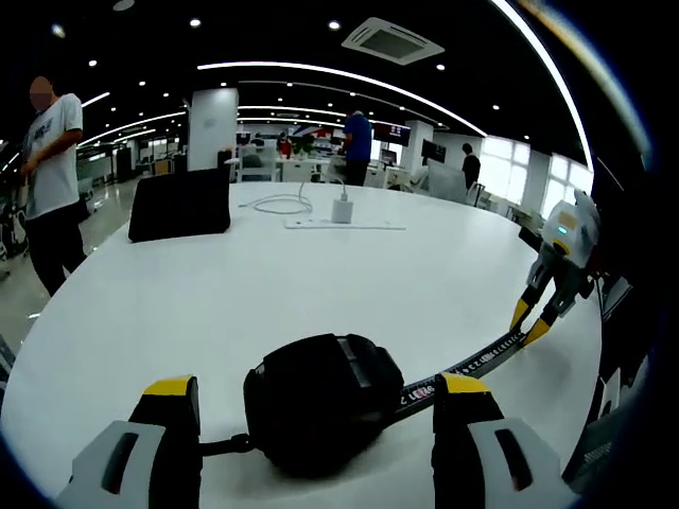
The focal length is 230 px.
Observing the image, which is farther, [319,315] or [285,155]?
[285,155]

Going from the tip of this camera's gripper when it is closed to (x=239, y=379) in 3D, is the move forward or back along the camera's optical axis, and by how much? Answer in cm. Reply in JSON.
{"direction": "forward", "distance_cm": 4.3}

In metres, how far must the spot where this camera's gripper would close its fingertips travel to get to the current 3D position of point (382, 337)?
0.11

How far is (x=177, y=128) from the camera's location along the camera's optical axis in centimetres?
422.8

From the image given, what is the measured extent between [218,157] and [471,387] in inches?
237.77

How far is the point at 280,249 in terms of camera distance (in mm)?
364

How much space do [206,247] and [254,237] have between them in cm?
9.1

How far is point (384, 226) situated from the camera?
0.53 meters

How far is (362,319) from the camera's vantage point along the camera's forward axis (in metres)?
0.24

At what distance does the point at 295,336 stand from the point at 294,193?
0.65 metres

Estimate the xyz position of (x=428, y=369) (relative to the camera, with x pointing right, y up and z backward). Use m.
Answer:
(0.094, -0.093, -0.182)

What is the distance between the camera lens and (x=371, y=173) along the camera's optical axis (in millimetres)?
3468

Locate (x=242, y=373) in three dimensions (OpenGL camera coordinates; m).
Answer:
(-0.069, -0.085, -0.163)

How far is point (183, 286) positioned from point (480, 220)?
3.730ft

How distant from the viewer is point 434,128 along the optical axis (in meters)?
5.27

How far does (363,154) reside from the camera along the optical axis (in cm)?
281.3

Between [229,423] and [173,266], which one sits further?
[173,266]

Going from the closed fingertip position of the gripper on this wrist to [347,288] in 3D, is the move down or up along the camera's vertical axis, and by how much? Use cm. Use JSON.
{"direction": "up", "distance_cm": 3.5}

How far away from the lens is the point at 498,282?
1.140 feet

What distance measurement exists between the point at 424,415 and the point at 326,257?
0.27 meters

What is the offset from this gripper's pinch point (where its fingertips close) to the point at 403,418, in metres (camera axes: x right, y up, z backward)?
(0.055, -0.054, -0.023)

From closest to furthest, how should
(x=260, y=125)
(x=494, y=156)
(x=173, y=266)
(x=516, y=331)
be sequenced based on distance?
(x=516, y=331) < (x=173, y=266) < (x=494, y=156) < (x=260, y=125)

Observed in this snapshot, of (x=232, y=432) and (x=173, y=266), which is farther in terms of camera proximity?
(x=173, y=266)

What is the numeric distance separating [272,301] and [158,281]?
6.73 inches

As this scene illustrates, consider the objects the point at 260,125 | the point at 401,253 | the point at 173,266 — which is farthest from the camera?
the point at 260,125

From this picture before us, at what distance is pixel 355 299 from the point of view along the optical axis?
0.27m

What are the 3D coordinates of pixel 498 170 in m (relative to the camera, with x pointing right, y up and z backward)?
(4.159, 2.437, -3.942)
